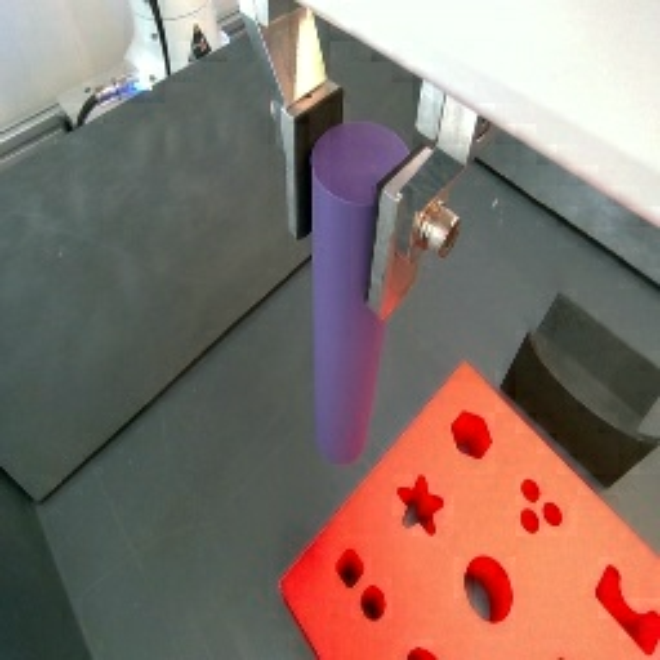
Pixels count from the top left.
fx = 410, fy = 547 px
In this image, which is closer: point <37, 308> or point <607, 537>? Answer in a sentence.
Of point <607, 537> and point <37, 308>, the one nearer the lens is point <607, 537>.
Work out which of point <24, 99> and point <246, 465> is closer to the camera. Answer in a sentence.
When point <24, 99> and point <246, 465> are compared by distance to the camera, the closer is point <246, 465>.
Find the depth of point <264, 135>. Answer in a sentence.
Along the camera's viewing axis, point <264, 135> is 47.4 centimetres out.
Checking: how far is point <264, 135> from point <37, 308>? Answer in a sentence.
In the real scene, point <264, 135> and point <37, 308> are separated by 27.1 centimetres, point to point.
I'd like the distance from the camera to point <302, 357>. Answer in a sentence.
The distance from the camera to point <302, 357> is 45.3 centimetres.
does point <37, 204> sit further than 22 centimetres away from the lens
Yes
